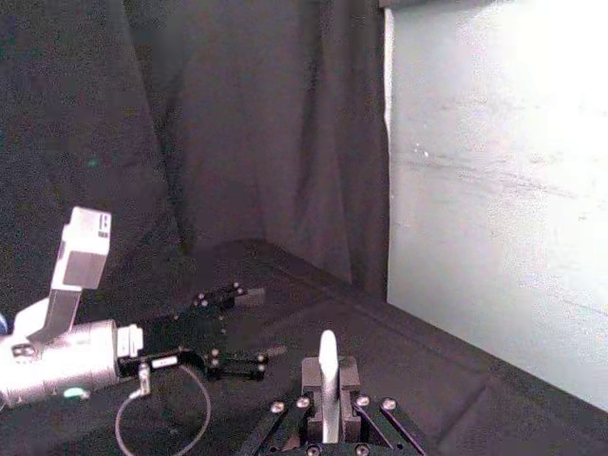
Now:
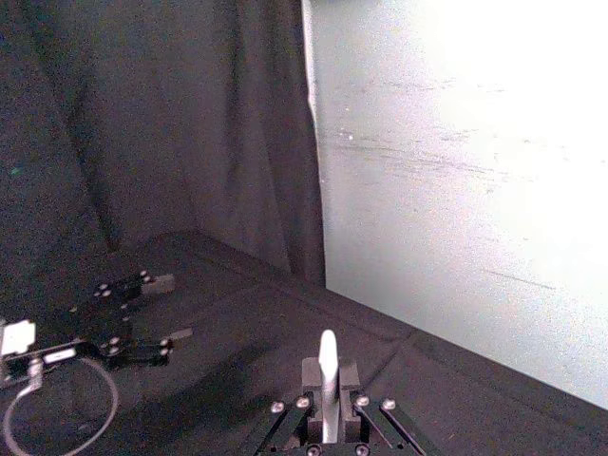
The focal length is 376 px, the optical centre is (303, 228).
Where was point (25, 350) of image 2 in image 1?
[136, 354]
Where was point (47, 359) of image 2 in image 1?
[153, 365]
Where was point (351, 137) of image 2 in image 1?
[426, 154]
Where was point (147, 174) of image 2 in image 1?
[223, 181]
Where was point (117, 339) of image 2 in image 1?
[217, 351]
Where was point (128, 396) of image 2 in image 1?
[214, 406]
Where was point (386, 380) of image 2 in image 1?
[475, 416]
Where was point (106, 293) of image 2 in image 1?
[204, 302]
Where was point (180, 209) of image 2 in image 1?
[249, 216]
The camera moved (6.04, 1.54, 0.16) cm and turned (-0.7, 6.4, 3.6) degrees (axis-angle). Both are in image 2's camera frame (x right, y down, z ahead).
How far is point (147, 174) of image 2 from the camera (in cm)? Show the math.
In image 1: (223, 181)
Lens distortion: small
Without the rotation = (223, 181) rotated by (0.7, -6.4, -3.6) degrees = (175, 181)
Disparity in x = 175 − 147 = 28 px
Pixels from centre = 175 − 303 = -128 px
Depth = (focal length × move right − pixels from centre × move ahead) / disparity = (376 × 6.04 − (-128) × 0.16) / 28 = (2271.04 − (-20.48)) / 28 = 2291.52 / 28 = 81.8 cm
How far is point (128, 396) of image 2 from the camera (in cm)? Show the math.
In image 1: (214, 406)
Lens distortion: small
Without the rotation = (214, 406) rotated by (0.7, -6.4, -3.6) degrees = (181, 413)
Disparity in x = 181 − 128 = 53 px
Pixels from centre = 181 − 303 = -122 px
Depth = (focal length × move right − pixels from centre × move ahead) / disparity = (376 × 6.04 − (-122) × 0.16) / 53 = (2271.04 − (-19.52)) / 53 = 2290.56 / 53 = 43.2 cm
